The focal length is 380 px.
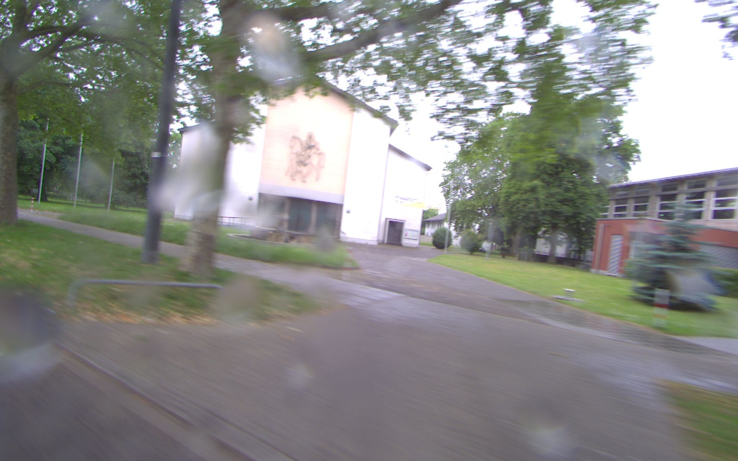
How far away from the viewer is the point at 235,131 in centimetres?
692

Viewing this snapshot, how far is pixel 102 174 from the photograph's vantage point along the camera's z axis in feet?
132

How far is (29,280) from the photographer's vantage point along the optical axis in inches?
239

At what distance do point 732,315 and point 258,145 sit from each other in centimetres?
3405

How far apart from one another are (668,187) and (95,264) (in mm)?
39596

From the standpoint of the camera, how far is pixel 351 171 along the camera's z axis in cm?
3684

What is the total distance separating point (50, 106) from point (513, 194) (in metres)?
31.4

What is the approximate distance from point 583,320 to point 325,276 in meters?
6.86

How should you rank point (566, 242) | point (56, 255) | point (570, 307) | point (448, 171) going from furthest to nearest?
1. point (448, 171)
2. point (566, 242)
3. point (570, 307)
4. point (56, 255)

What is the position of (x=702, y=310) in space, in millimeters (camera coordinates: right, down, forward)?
(10790, 2177, 12336)

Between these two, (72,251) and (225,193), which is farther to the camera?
(72,251)

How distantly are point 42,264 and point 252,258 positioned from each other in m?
6.02

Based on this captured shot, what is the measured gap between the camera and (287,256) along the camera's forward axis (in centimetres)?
1343

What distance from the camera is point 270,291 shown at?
24.6 feet

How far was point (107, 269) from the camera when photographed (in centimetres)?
767

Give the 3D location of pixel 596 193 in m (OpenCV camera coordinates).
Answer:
(17.67, -3.60, 29.69)

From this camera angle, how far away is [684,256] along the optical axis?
12290mm

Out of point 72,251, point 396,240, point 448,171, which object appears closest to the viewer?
point 72,251

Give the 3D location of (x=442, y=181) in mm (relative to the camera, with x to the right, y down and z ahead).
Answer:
(11264, -8980, 59679)

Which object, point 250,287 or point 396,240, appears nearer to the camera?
point 250,287

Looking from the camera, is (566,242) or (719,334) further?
(566,242)

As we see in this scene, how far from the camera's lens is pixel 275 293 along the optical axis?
749cm

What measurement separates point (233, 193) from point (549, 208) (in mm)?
27681
